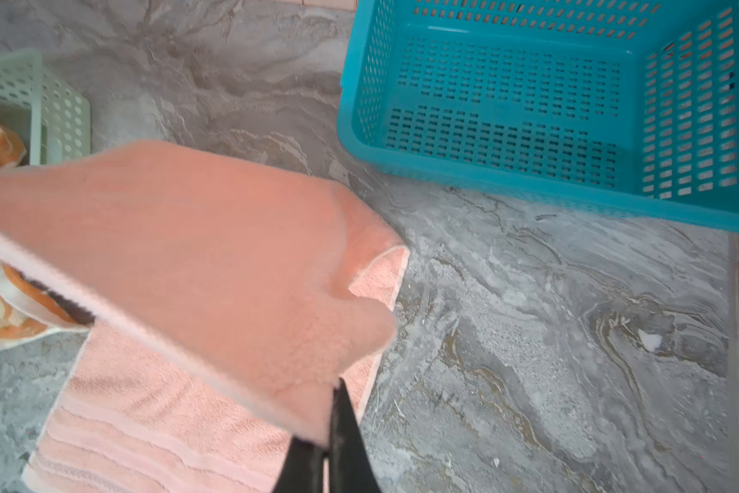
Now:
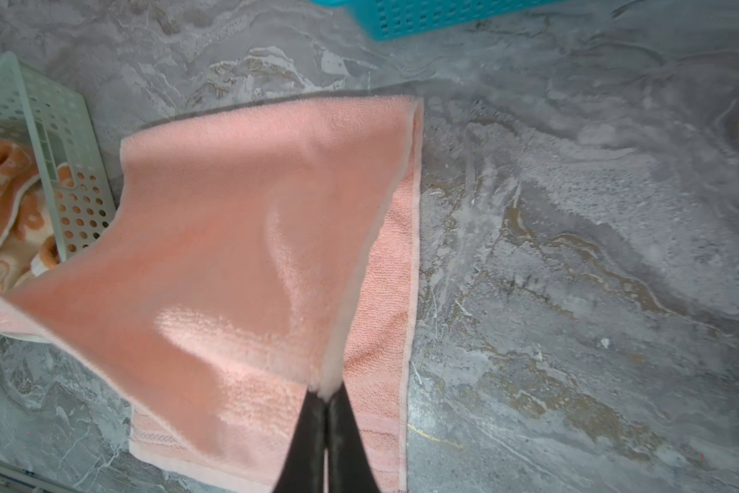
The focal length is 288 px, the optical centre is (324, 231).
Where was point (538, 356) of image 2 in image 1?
[448, 464]
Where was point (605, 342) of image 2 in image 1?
[496, 461]
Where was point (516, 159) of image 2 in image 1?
[459, 298]
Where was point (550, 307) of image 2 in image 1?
[463, 424]
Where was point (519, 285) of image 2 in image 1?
[444, 400]
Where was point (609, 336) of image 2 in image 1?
[500, 457]
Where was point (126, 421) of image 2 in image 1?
[24, 455]
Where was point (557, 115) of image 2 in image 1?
[492, 274]
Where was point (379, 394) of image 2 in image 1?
hidden
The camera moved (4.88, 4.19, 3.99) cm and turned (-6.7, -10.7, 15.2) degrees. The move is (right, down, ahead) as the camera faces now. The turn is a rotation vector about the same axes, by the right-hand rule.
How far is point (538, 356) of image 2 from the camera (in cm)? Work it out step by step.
In image 1: (448, 464)
Lens distortion: small, but non-square pixels can throw off triangulation
Depth by eye ≈ 23.4 cm
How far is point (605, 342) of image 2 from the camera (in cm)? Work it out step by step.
In image 1: (496, 461)
Lens distortion: small, but non-square pixels can throw off triangulation
Depth by eye ≈ 22.1 cm
